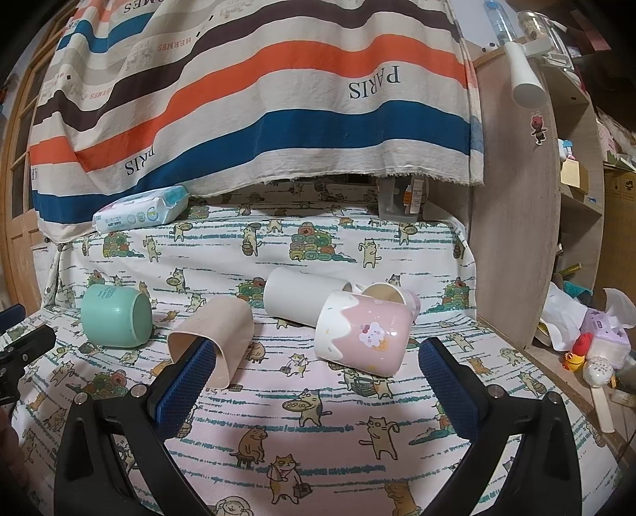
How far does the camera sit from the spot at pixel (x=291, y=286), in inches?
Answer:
The spot at pixel (x=291, y=286) sits about 13.3 in away.
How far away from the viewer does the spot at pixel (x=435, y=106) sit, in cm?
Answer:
About 28.5 cm.
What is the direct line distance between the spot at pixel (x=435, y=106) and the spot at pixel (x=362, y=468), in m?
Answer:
0.455 m or so.
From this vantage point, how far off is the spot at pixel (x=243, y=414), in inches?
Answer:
It's roughly 7.5 in from the lens.
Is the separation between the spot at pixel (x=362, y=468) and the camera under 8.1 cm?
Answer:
no
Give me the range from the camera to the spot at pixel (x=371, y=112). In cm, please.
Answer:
Around 34.7 cm.
